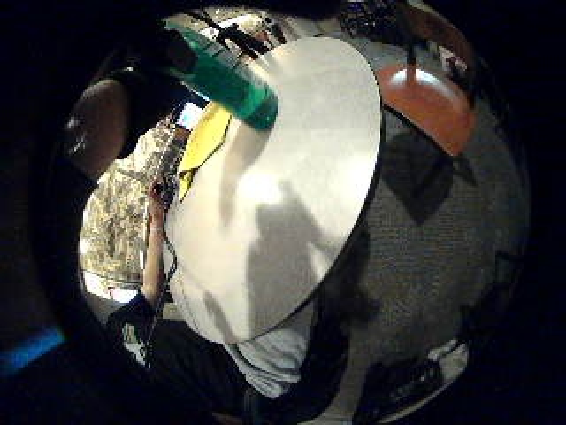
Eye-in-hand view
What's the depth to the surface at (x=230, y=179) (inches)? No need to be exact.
The photo places the surface at (x=230, y=179) at a depth of 5 inches.

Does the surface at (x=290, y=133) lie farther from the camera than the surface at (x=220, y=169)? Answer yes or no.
no

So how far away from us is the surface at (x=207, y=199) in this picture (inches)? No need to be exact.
The surface at (x=207, y=199) is at a depth of 6 inches.

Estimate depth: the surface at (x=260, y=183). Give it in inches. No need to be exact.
The distance from the camera to the surface at (x=260, y=183) is 4 inches.

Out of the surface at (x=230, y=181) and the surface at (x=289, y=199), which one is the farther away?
Of the surface at (x=230, y=181) and the surface at (x=289, y=199), the one with the larger depth is the surface at (x=230, y=181).

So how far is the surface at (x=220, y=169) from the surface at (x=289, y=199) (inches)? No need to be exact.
The direct distance between the surface at (x=220, y=169) and the surface at (x=289, y=199) works out to 5 inches.

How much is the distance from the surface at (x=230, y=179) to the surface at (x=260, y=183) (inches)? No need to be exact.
distance from the surface at (x=230, y=179) to the surface at (x=260, y=183) is roughly 2 inches

